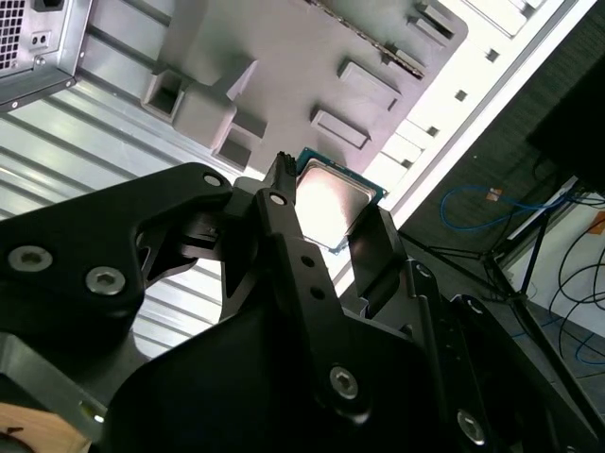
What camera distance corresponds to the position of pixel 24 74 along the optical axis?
289 millimetres

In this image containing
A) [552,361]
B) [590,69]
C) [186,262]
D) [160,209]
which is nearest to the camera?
[160,209]

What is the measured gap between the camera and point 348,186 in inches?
6.30

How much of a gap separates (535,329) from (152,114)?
3.697ft

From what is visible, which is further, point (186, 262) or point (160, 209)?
point (186, 262)

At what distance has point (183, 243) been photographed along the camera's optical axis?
0.113 metres

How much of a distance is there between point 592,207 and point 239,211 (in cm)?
143.7

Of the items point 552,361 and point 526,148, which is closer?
point 552,361

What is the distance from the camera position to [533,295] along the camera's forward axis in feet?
4.594

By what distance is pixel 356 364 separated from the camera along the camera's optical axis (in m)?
0.071

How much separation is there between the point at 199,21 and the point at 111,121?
134mm

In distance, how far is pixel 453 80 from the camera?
33.7 centimetres

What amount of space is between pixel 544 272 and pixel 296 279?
1.535 metres

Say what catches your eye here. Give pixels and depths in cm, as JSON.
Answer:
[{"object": "grey moulded tray", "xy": [312, 57], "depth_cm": 32.2}, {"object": "cpu", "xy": [333, 202], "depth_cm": 16.3}]

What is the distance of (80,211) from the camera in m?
0.078

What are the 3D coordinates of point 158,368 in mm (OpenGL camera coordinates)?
(-23, -24, -61)

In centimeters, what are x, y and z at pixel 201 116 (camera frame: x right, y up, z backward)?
(-5.6, 6.1, -21.2)

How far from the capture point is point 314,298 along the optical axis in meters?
0.081
